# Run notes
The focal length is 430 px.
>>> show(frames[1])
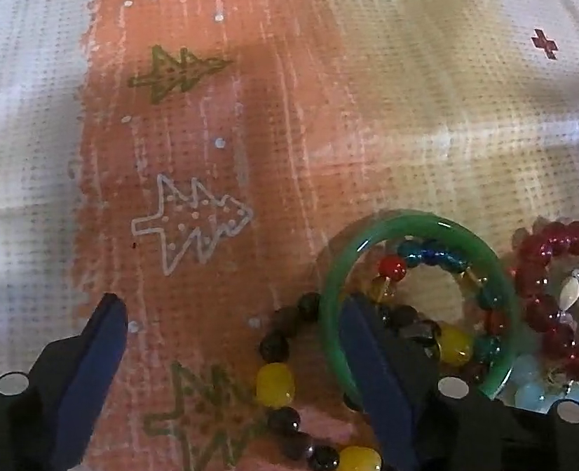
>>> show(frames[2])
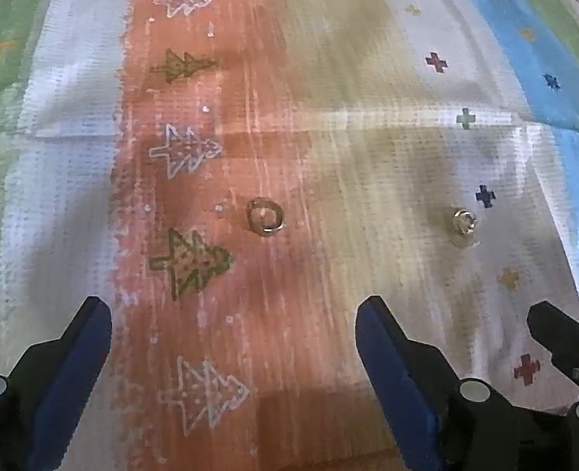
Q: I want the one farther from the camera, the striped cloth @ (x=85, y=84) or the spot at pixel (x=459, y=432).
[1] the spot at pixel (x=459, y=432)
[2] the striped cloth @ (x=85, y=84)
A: 2
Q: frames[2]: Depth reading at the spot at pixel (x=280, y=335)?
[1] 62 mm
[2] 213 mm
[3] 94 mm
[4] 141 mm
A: 2
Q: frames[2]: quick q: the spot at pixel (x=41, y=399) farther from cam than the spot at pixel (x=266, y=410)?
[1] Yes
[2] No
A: 2
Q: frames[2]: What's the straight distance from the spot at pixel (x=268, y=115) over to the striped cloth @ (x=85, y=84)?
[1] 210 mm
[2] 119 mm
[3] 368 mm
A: 2
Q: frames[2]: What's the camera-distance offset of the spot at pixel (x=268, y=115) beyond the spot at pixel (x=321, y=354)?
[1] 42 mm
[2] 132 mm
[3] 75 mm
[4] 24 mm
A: 1
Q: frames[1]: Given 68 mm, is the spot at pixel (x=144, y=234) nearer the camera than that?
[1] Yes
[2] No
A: 2
